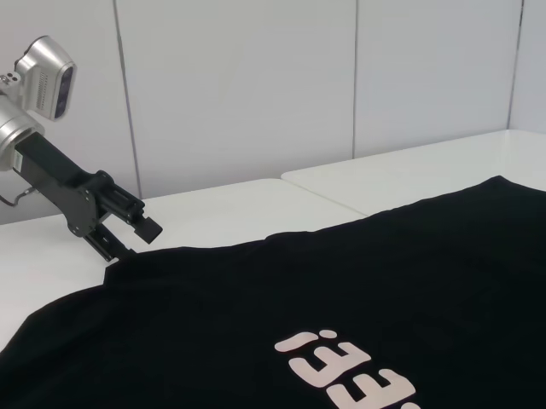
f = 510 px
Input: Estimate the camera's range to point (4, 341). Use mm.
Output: 408
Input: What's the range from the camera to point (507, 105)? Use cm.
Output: 106.2
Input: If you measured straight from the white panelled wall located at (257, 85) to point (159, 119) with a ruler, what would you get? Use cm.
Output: 16.4
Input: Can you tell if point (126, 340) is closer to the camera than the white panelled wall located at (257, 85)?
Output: yes
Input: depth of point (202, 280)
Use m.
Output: 0.483
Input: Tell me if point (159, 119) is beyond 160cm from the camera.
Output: no
